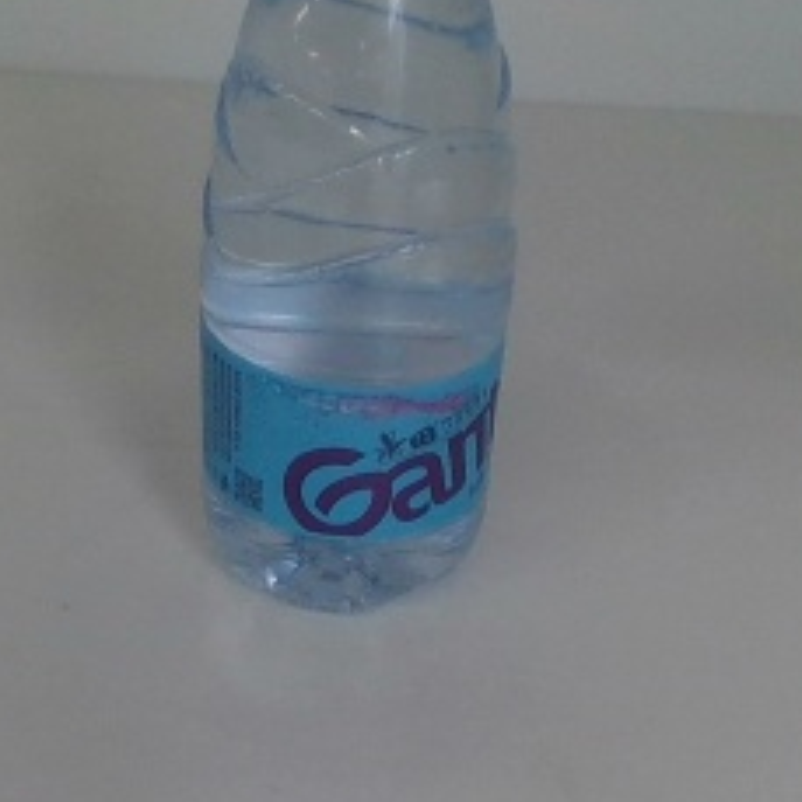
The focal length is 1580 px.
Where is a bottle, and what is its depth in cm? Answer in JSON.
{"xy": [358, 176], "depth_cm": 29.5}
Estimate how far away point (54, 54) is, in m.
0.61
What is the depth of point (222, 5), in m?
0.60
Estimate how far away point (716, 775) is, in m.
0.32
